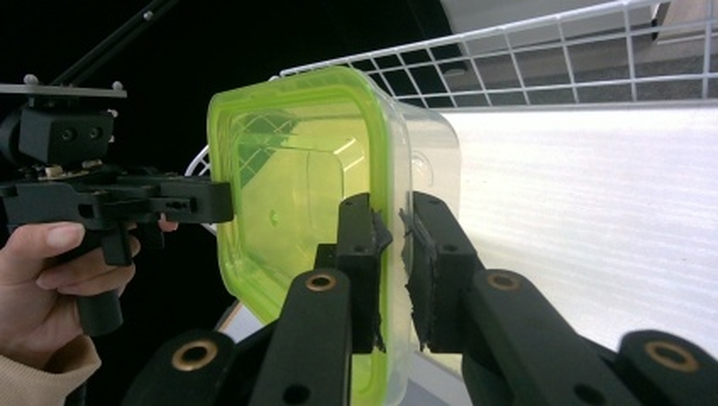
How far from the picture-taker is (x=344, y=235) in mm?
83

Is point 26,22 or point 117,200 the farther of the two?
point 26,22

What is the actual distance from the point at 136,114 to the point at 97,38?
0.193 meters

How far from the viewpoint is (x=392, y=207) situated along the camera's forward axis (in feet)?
0.319

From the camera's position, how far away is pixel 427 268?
7.8 centimetres

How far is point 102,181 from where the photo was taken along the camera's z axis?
228 millimetres

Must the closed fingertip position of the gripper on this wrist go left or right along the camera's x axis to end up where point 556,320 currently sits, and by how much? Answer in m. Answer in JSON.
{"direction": "right", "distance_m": 0.022}

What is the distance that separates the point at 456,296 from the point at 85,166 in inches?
9.91

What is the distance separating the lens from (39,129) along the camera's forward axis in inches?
8.09

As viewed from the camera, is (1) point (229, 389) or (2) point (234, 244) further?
(2) point (234, 244)

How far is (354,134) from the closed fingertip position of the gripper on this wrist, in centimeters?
7.2

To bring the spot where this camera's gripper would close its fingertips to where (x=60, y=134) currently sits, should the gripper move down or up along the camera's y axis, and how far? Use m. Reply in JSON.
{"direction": "up", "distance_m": 0.046}

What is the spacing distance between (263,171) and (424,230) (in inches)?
5.90

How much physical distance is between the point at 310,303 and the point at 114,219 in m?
0.196

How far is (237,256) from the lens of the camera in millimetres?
248

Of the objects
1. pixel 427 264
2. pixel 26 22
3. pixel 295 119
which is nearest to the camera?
pixel 427 264

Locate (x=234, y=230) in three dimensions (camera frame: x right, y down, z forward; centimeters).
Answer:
(-8.3, 1.9, 24.7)

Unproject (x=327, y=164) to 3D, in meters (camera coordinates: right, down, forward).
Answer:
(-0.015, -0.019, 0.186)

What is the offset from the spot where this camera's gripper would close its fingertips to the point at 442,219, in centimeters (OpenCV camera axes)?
(1.2, -0.3, -2.2)

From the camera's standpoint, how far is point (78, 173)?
0.223m

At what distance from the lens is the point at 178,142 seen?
1083mm

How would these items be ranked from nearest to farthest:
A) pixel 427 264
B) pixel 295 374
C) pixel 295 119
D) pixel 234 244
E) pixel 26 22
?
pixel 295 374 < pixel 427 264 < pixel 295 119 < pixel 234 244 < pixel 26 22

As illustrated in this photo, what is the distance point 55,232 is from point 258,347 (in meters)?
0.204

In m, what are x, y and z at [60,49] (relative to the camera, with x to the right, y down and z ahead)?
(-0.701, -0.360, 0.859)

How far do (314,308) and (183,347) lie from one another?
0.020 m

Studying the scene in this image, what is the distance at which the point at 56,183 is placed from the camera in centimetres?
20.1

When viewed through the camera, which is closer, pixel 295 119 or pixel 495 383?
pixel 495 383
